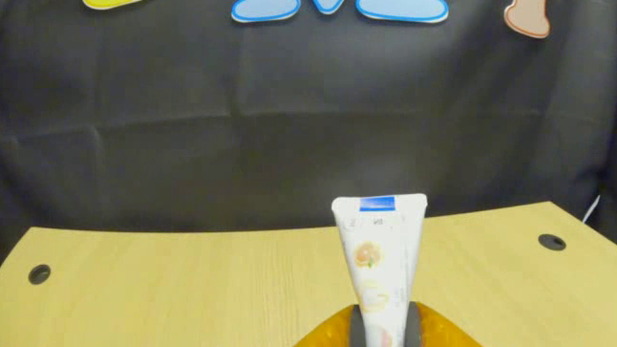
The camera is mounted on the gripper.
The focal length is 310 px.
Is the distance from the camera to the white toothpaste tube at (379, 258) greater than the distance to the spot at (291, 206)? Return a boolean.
false
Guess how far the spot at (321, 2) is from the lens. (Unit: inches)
about 18.8 in
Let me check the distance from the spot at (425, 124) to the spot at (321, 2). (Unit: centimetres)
about 33.7 cm
